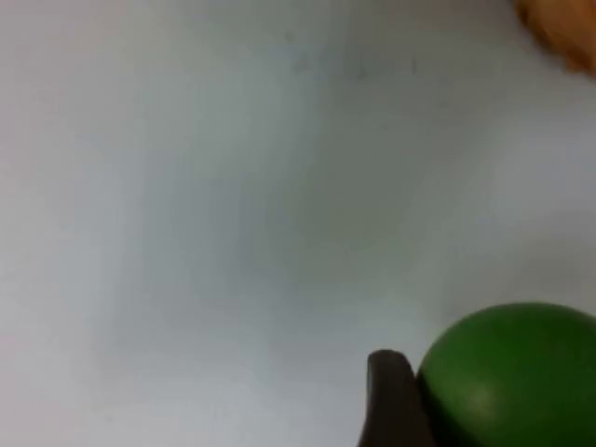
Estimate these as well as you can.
(1) How far are the point at column 282, row 386 and the green ball at column 509, row 376 from each other? Roughly is fine.
Solution: 8 centimetres
(2) Checking: how far is the green ball at column 509, row 376 from my camera right now? Roughly is fine.
Solution: 10 centimetres
(3) What is the Euclidean distance between the point at column 468, row 359 and the point at column 76, row 41? Roughly is fine.
Solution: 12 centimetres
(4) Using depth, how far is the point at column 44, row 399 from the point at column 51, row 215? Roughly is fine.
Solution: 5 centimetres
(5) How far into the scene is the point at column 318, row 44, counting from the camera? Roughly is fine.
Solution: 15 centimetres
(6) Depth to the point at column 51, row 215, please. Roughly is fine.
Solution: 15 centimetres
(7) How far off is the point at column 282, row 386 from whoever took this picture? Roughly is fine.
Solution: 16 centimetres
(8) distance camera the point at column 76, row 41
Roughly is fine.
Solution: 15 centimetres
